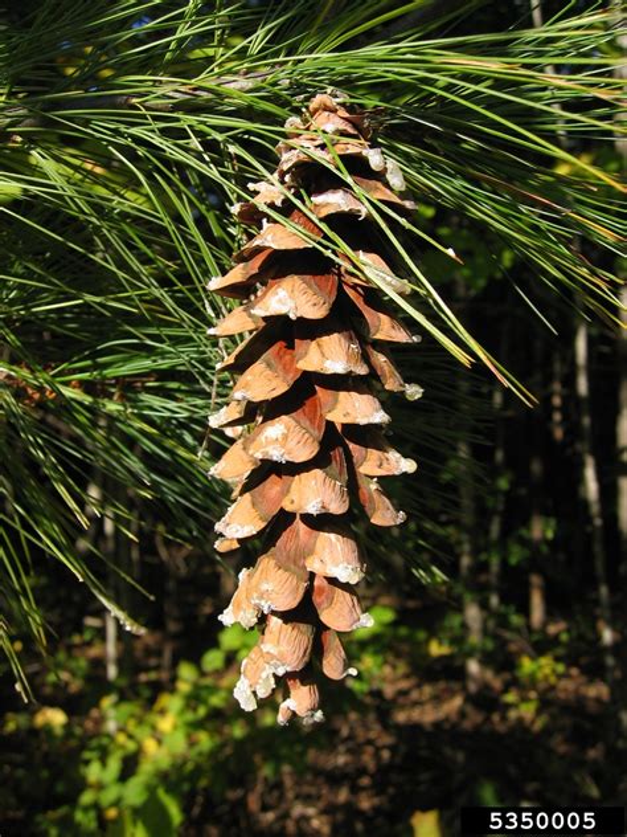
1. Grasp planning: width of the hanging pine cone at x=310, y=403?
approx. 1.7 inches
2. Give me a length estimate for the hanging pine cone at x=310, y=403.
approx. 5.9 inches
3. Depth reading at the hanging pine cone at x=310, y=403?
approx. 10.7 inches
